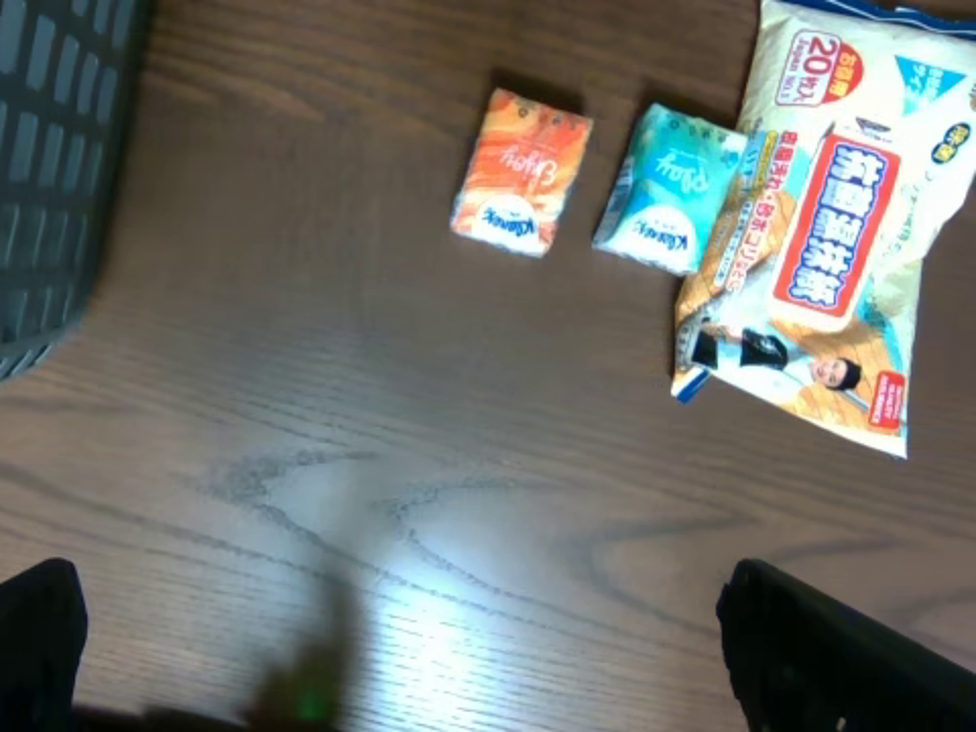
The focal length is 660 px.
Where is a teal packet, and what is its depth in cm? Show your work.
Position in the image: (686, 153)
Opposite edges: (643, 261), (697, 119)
Apparent size = √((697 - 643)² + (261 - 119)²) = 152 px
Actual size ≈ 7.4 cm
Depth = focal length × actual size / apparent size = 660 × 7.4 / 152 = 32.1 cm
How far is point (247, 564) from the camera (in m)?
0.399
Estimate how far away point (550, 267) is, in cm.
36.8
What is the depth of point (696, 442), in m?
0.377
